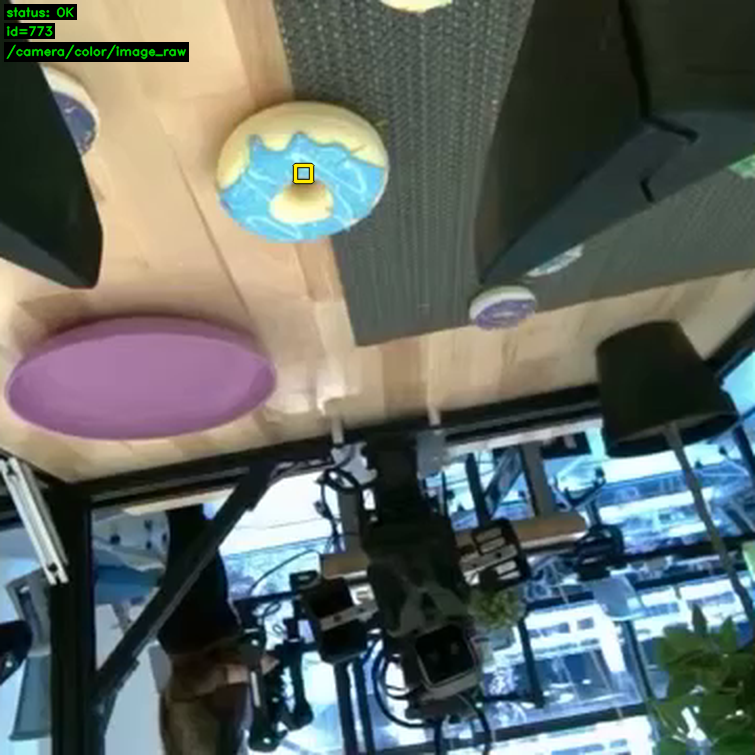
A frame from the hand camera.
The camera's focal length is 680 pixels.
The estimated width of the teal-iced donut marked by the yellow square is 8.0 centimetres.
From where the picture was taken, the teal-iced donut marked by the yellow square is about 30.7 centimetres away.
